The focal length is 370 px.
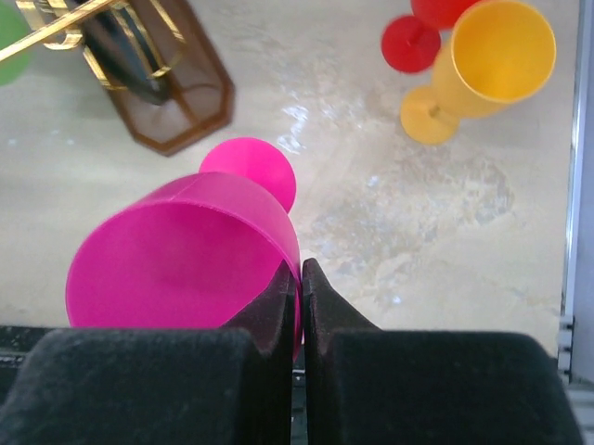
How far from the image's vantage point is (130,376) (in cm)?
3.2

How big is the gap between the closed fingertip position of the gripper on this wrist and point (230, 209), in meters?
0.047

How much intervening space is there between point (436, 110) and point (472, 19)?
0.156 m

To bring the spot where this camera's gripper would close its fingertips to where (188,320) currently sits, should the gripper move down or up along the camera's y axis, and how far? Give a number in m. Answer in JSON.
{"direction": "down", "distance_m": 0.026}

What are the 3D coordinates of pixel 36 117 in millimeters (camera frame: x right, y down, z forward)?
(-328, -136, 442)

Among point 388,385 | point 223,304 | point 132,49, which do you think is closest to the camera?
point 388,385

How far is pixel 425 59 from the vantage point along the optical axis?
17.53 inches

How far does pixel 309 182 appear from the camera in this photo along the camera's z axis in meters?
0.448

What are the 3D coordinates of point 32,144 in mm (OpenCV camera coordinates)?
(-332, -103, 442)

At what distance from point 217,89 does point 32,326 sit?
14.58 inches

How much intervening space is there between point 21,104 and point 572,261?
712mm

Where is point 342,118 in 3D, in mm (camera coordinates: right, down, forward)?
(48, -134, 448)

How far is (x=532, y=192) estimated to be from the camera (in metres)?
0.451

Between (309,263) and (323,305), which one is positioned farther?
(309,263)

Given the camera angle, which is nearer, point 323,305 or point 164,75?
point 323,305

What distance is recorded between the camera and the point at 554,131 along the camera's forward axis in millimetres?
450

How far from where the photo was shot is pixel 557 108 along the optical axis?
17.71 inches

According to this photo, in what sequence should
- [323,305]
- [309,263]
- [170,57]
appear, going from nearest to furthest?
[323,305] → [309,263] → [170,57]

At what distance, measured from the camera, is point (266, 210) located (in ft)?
0.443

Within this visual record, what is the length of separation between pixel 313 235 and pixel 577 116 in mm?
367

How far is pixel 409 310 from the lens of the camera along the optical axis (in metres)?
0.451

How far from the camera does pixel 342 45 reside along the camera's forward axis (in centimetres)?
44.7

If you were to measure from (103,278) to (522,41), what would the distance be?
0.356 metres

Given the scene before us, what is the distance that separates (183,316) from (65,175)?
0.384 m

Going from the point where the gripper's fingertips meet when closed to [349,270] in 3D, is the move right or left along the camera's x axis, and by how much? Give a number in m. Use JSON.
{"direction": "right", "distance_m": 0.058}

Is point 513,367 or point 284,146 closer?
point 513,367

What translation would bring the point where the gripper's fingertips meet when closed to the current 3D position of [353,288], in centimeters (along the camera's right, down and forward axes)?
(6.3, 6.0, 30.0)
